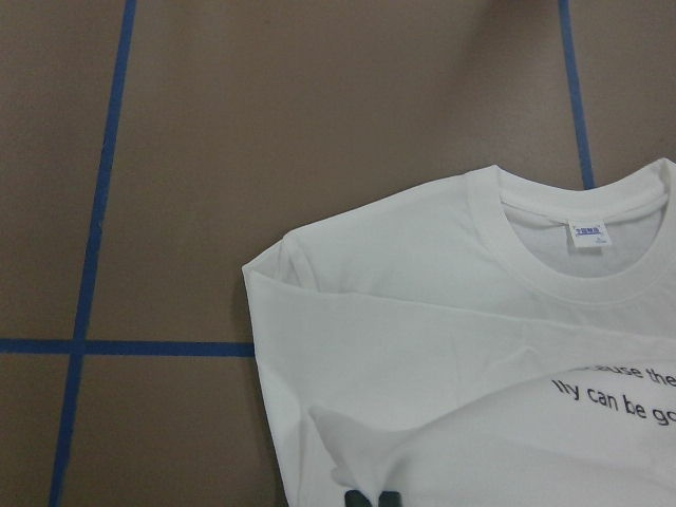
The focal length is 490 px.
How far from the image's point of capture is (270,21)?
438mm

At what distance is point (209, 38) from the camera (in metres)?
0.430

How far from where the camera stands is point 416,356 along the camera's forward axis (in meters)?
0.359

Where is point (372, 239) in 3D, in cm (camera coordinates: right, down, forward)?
(2.7, -1.4, 38.7)

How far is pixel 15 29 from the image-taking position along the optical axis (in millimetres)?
421

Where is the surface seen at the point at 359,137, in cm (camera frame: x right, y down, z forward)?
(1.8, -9.9, 41.2)

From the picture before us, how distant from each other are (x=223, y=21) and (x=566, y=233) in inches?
13.63

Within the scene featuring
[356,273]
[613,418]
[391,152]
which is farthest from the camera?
[391,152]

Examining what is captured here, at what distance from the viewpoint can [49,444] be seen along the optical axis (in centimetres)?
33.3

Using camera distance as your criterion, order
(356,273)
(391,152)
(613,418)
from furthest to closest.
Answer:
(391,152)
(356,273)
(613,418)

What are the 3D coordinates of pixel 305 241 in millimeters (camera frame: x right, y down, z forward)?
(-26, -12, 383)

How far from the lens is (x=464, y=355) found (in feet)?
1.187

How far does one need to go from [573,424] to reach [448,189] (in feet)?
0.730

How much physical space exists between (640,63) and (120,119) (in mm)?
464

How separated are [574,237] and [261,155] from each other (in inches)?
10.31

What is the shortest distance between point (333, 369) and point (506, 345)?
0.131 m

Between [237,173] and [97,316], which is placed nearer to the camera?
[97,316]

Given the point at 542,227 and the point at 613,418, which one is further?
the point at 542,227

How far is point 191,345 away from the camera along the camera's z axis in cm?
35.8

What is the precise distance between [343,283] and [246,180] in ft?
0.379

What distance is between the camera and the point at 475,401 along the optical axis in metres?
0.220

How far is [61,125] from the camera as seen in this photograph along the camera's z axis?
0.398m

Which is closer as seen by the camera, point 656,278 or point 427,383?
point 427,383
